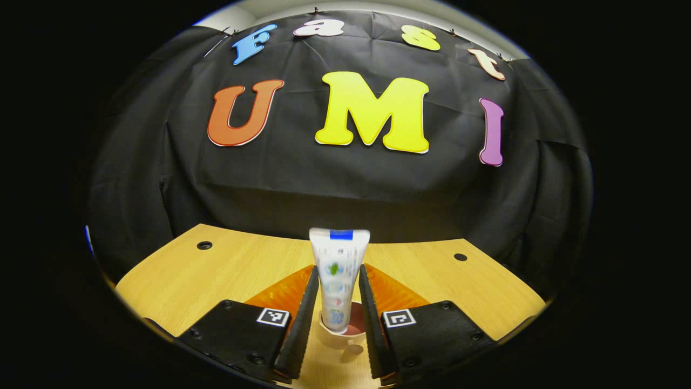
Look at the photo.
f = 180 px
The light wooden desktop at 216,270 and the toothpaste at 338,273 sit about 36.1 centimeters from each other.
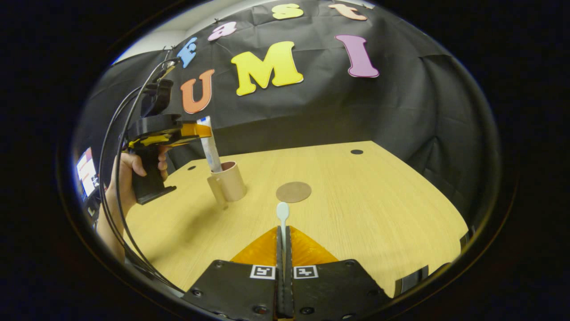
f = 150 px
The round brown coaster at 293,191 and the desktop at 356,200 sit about 16.6 centimeters from each other.
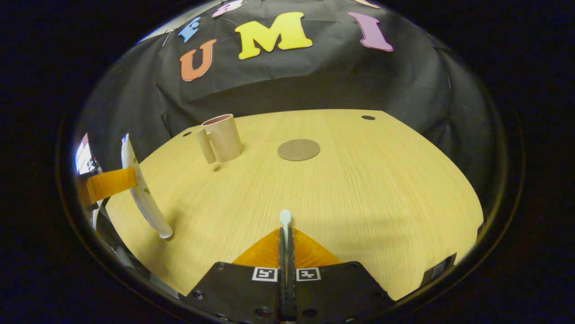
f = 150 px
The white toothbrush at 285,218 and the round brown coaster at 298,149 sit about 20.2 centimeters from each other.
